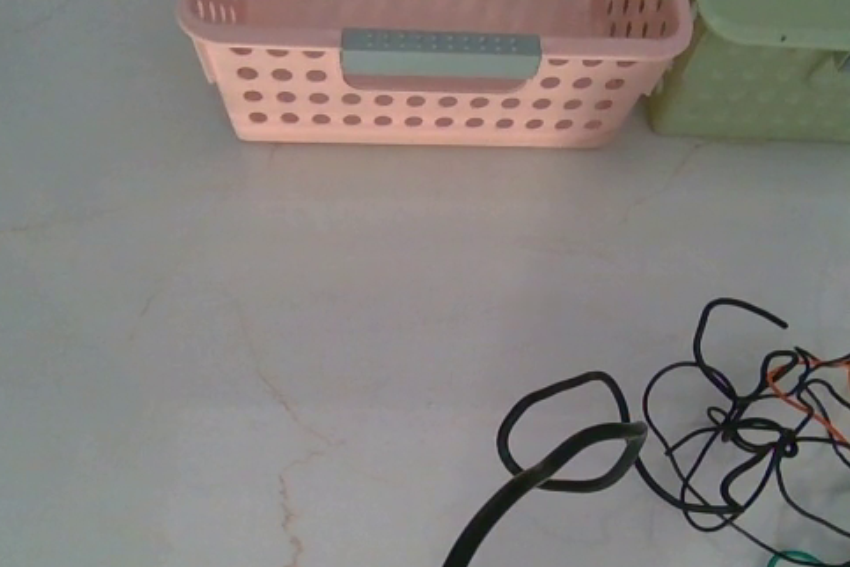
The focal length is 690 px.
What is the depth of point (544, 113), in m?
0.32
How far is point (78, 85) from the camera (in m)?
0.35
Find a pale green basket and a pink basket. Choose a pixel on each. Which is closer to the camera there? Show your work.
Pale green basket: at (820, 44), depth: about 28.3 cm
Pink basket: at (602, 14), depth: about 37.2 cm
Compare the depths: 28.3 < 37.2
Answer: pale green basket
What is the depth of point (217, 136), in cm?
34.7
